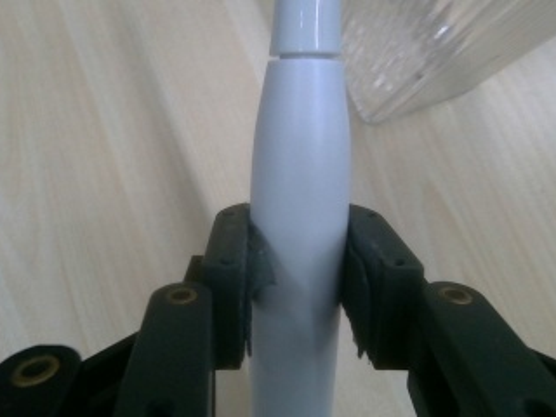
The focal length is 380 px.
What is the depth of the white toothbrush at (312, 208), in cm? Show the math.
Physical size ≈ 2.3 cm
Opposite edges: (251, 208), (348, 208)
Size in the image = 348 − 251 = 97 px
Depth = focal length × physical size ÷ size in the image = 380 × 2.3 ÷ 97 = 9.0 cm
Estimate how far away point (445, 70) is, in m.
0.146
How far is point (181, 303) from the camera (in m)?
0.067
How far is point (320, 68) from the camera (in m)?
0.082
